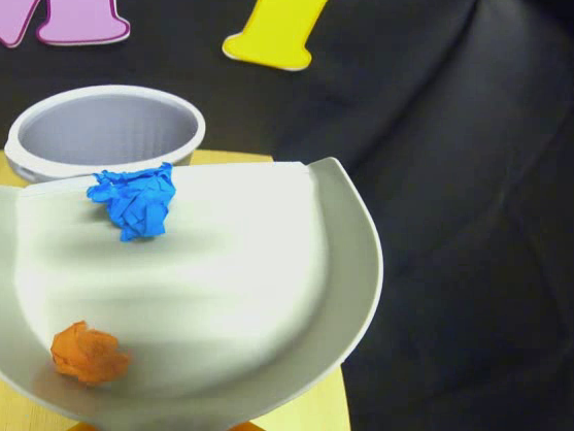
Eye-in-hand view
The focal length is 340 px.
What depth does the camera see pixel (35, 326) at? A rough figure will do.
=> 12 cm.
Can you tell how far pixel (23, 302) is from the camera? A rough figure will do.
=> 12 cm.
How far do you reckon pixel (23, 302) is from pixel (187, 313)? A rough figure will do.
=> 9 cm.
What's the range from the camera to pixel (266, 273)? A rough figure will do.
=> 16 cm.
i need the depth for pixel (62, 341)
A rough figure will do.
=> 11 cm.
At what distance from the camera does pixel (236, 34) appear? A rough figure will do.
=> 45 cm.
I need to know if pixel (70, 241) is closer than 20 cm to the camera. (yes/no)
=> Yes.
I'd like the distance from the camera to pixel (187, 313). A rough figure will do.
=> 14 cm.
